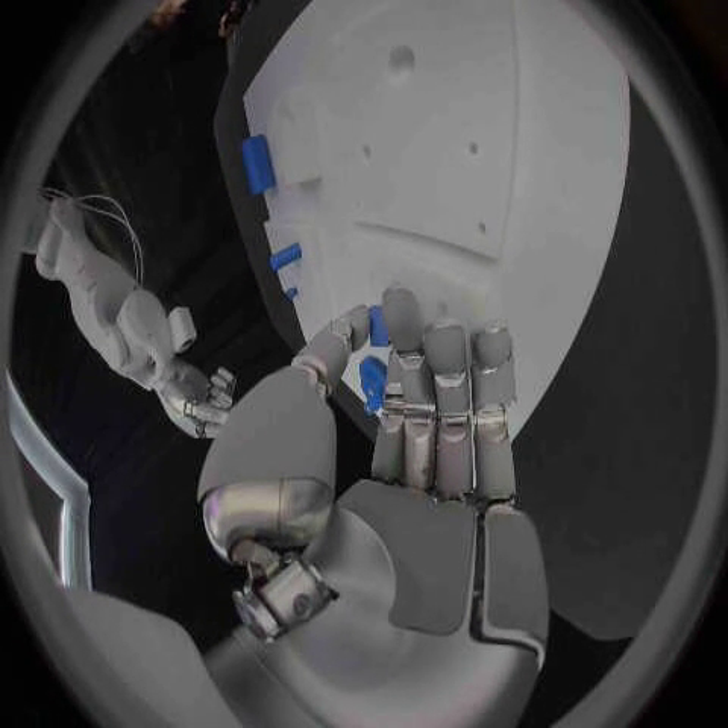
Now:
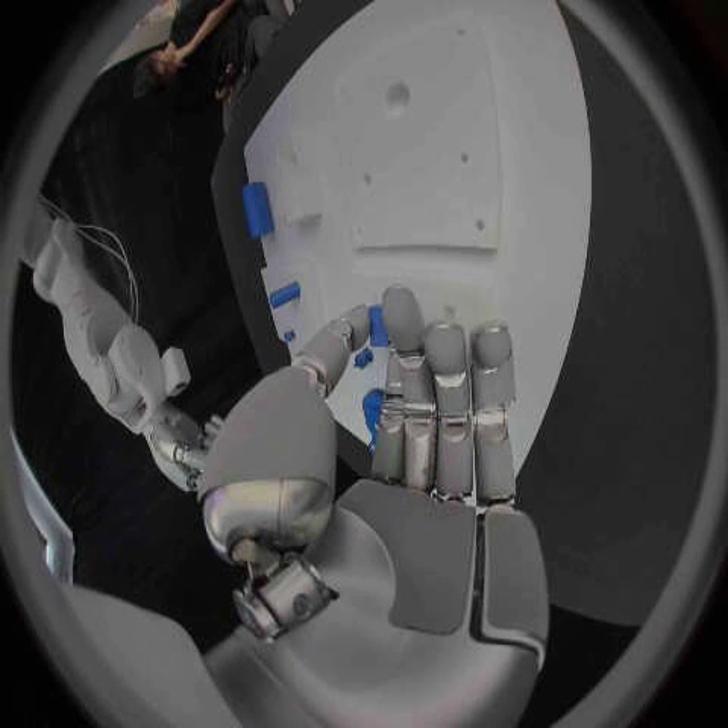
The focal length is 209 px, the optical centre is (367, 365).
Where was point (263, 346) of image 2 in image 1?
[268, 290]
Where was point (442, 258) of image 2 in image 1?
[441, 249]
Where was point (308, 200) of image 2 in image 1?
[307, 165]
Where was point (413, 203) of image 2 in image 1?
[414, 188]
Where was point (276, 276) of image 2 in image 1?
[278, 234]
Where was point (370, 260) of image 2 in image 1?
[370, 234]
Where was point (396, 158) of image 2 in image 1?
[399, 134]
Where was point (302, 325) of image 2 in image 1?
[305, 284]
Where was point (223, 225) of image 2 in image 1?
[227, 172]
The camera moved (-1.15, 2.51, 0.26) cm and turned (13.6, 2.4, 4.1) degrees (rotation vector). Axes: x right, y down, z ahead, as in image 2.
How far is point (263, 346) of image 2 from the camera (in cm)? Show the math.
Match in image 1: (268, 290)
Lens distortion: too large to triangulate
Depth by eye ≈ 47.1 cm
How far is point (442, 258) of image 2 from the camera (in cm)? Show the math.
Match in image 1: (441, 249)
Lens distortion: too large to triangulate
Depth by eye ≈ 12.3 cm
